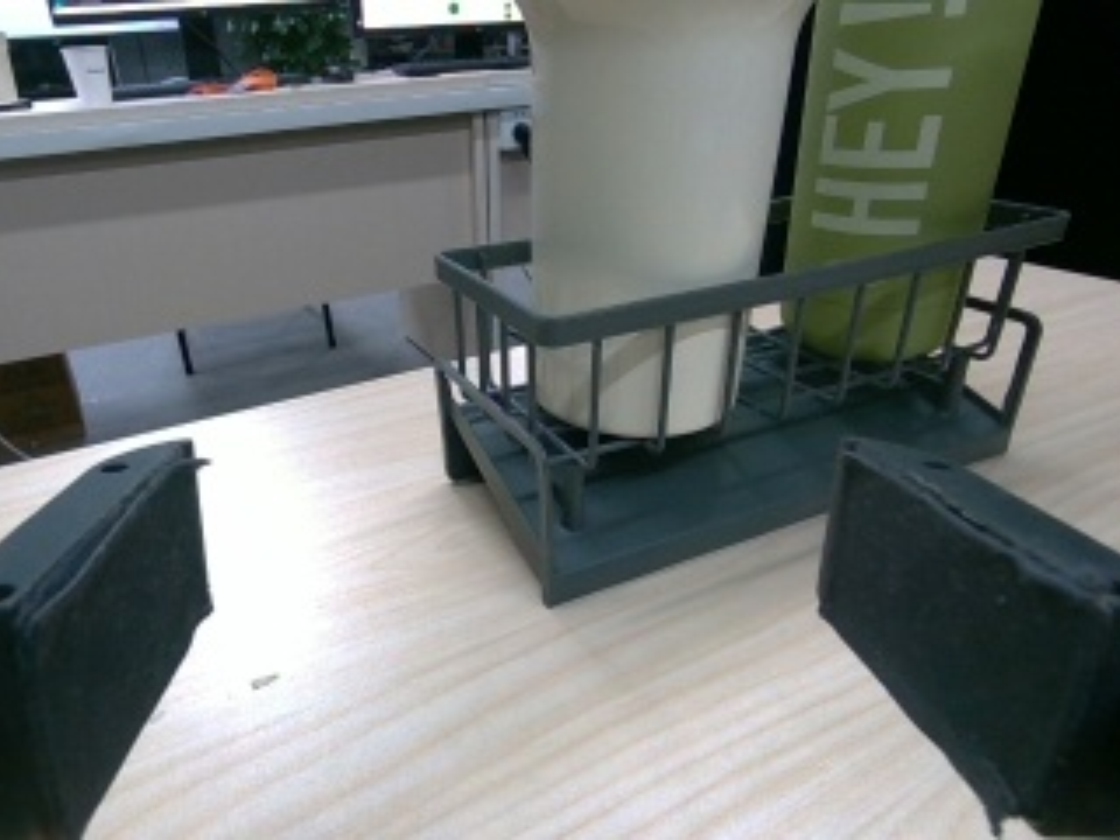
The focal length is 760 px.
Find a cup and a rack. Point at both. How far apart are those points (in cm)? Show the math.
Cup: pixel (85, 61), depth: about 127.9 cm
Rack: pixel (617, 505), depth: about 28.2 cm
Gap in the image plane: about 93.9 cm
Depth gap = 127.9 - 28.2 = 99.7 cm
Distance = sqrt(gap in the image plane^2 + depth gap^2) = sqrt(93.9^2 + 99.7^2) = 137.0 cm
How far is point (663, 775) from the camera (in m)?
0.202
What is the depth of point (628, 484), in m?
0.290
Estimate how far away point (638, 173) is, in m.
0.226
